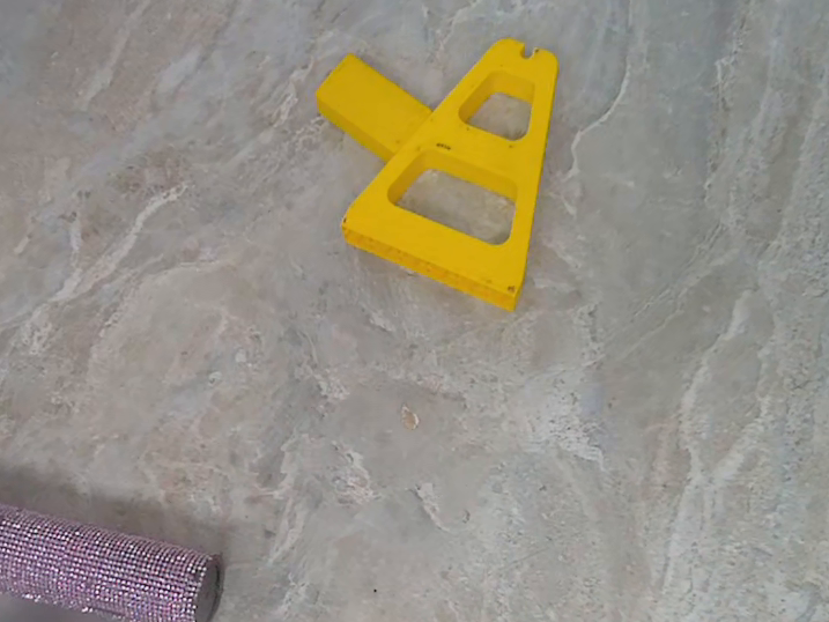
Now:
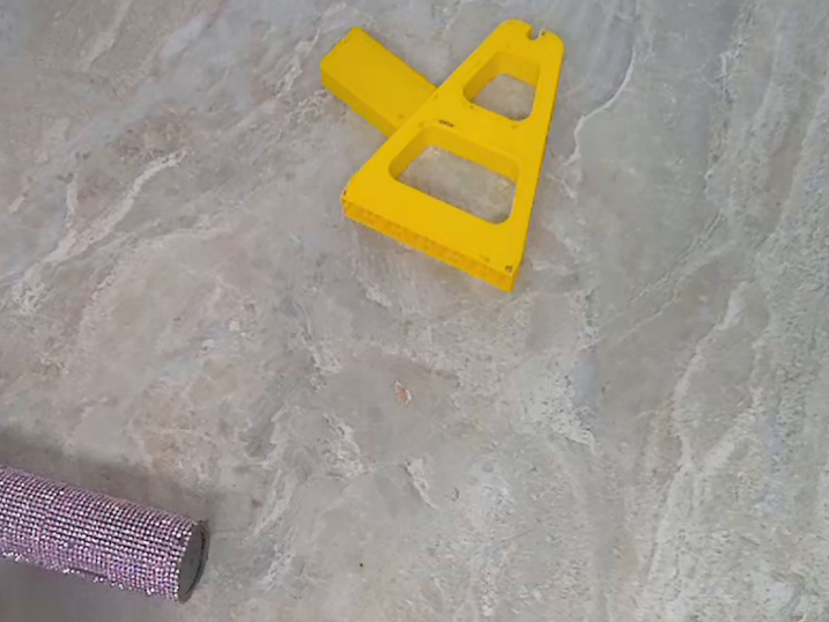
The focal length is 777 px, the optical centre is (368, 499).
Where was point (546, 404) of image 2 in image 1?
[553, 421]
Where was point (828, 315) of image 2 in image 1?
out of view
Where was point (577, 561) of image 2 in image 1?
[590, 578]
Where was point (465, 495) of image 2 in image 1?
[476, 516]
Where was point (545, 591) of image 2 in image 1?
[559, 610]
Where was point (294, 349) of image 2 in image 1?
[300, 378]
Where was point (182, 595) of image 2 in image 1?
out of view
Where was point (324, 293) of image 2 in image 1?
[328, 319]
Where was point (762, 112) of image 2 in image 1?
[759, 119]
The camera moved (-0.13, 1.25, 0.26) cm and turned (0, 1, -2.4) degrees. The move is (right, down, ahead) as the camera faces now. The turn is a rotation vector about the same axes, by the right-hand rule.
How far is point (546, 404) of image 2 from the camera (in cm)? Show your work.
In image 1: (553, 421)
Lens distortion: small
Without the rotation = (553, 421) rotated by (0, -1, 2.4) degrees = (542, 429)
Disparity in y = 429 − 404 = 25 px
Pixels from centre = 429 − 499 = -70 px
Depth = (focal length × move down − pixels from centre × move ahead) ÷ disparity = (777 × 1.25 − (-70) × 0.26) ÷ 25 = (971.25 − (-18.2)) ÷ 25 = 989.45 ÷ 25 = 39.6 cm
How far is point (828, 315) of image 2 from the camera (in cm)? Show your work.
In image 1: out of view, so can't triangulate
Depth by eye ≈ 37.9 cm
